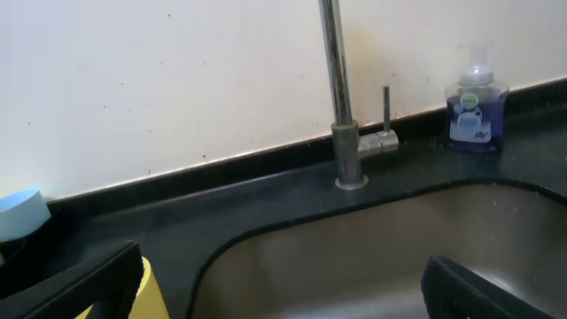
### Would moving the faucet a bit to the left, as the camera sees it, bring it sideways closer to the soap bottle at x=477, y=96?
no

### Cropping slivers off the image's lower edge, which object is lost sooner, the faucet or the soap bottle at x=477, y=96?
the faucet

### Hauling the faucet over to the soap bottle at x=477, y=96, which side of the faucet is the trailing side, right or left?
left

